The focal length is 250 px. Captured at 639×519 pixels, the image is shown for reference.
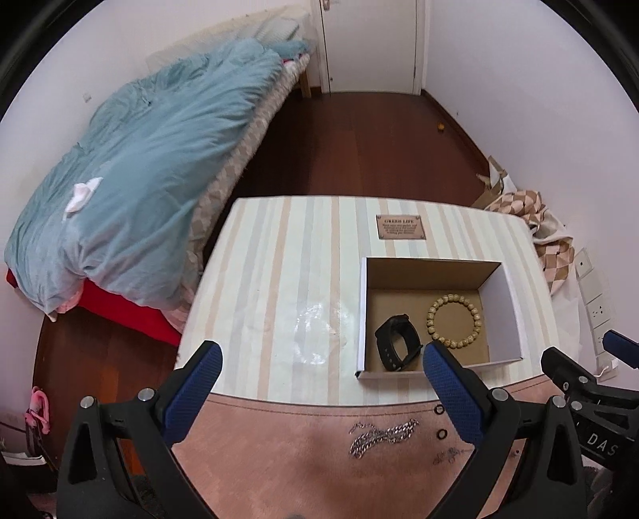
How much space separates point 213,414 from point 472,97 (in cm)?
176.7

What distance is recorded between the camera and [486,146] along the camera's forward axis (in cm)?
100.3

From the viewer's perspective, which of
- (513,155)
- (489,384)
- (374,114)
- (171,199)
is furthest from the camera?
(374,114)

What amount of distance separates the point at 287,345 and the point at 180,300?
22.9cm

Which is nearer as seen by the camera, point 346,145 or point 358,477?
point 358,477

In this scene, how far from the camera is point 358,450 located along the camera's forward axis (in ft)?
0.695

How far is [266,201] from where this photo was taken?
41.9cm

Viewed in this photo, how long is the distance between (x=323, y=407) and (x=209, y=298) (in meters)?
0.215

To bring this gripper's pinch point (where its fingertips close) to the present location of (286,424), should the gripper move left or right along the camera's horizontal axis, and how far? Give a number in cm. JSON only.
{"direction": "left", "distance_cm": 3.8}

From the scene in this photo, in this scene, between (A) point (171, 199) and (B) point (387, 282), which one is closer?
(B) point (387, 282)

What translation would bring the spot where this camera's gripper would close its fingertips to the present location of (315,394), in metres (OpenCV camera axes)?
(-0.006, 0.104, 0.121)

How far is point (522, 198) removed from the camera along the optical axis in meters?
0.569

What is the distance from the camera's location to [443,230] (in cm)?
35.2

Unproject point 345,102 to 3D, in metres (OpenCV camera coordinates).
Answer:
(0.200, -1.381, 1.653)

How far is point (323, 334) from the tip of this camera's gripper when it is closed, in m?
0.162

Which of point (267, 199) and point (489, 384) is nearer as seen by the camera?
point (489, 384)

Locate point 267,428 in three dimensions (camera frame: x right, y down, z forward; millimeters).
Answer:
(-61, 179, 232)

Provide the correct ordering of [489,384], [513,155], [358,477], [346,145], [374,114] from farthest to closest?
[374,114]
[346,145]
[513,155]
[489,384]
[358,477]

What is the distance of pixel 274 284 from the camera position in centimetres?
32.9

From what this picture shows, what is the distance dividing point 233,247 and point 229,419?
0.830 feet

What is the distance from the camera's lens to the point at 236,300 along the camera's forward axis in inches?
12.65

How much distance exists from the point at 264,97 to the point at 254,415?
93.1 cm

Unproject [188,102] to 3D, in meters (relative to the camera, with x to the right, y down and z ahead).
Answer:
(-0.375, -0.476, 0.496)

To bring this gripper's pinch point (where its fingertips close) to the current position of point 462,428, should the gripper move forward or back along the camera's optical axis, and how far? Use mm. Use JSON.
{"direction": "back", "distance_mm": 67}

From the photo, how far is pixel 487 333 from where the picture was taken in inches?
10.09

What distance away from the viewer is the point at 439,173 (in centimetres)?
109.1

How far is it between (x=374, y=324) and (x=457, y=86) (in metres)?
1.762
